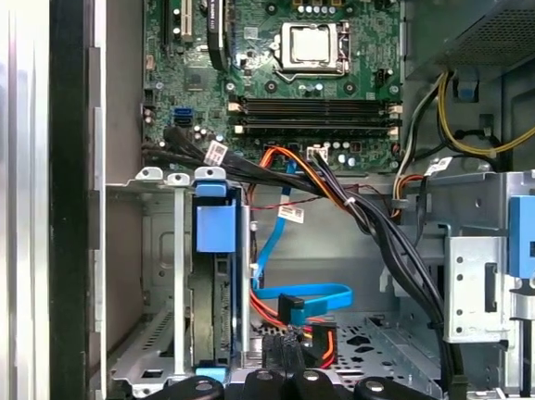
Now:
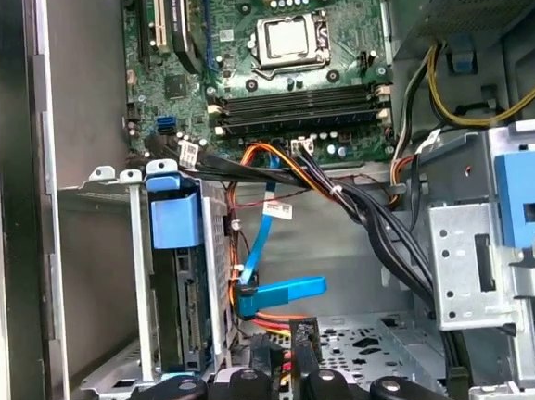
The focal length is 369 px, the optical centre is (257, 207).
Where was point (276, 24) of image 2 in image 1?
[301, 29]
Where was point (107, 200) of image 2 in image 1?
[127, 190]
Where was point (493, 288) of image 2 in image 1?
[494, 309]
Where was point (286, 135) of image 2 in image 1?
[300, 140]
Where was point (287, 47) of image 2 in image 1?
[310, 54]
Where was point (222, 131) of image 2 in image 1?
[241, 131]
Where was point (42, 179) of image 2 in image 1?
[91, 174]
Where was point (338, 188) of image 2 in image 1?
[352, 200]
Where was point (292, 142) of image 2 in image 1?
[308, 148]
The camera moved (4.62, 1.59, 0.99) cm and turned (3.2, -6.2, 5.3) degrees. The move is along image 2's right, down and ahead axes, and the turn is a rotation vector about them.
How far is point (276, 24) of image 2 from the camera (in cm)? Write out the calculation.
Same point in image 1: (301, 29)
Lens distortion: small
Without the rotation = (301, 29) rotated by (-3.2, 6.2, -5.3) degrees = (325, 46)
Disparity in x = 325 - 276 = 49 px
Pixels from centre = 325 - 257 = 68 px
Depth = (focal length · move right - pixels from centre · move ahead) / disparity = (369 · 4.62 - 68 · 0.99) / 49 = (1704.78 - 67.32) / 49 = 1637.46 / 49 = 33.4 cm
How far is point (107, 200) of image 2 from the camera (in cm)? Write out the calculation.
Same point in image 1: (127, 190)
Lens distortion: small
Without the rotation = (127, 190) rotated by (-3.2, 6.2, -5.3) degrees = (170, 221)
Disparity in x = 170 - 107 = 63 px
Pixels from centre = 170 - 257 = -87 px
Depth = (focal length · move right - pixels from centre · move ahead) / disparity = (369 · 4.62 - (-87) · 0.99) / 63 = (1704.78 - (-86.13)) / 63 = 1790.91 / 63 = 28.4 cm
